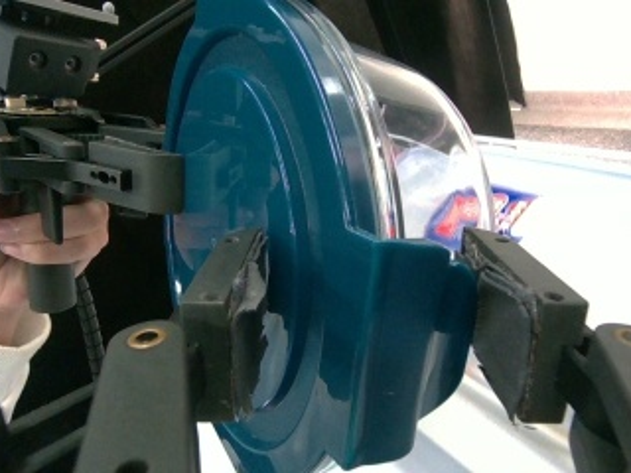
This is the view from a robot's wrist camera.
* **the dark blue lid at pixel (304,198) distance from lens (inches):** 3.5
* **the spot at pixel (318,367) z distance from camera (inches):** 3.6
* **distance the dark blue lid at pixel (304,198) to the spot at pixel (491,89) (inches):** 53.2
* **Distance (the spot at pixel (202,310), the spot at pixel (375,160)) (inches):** 1.6
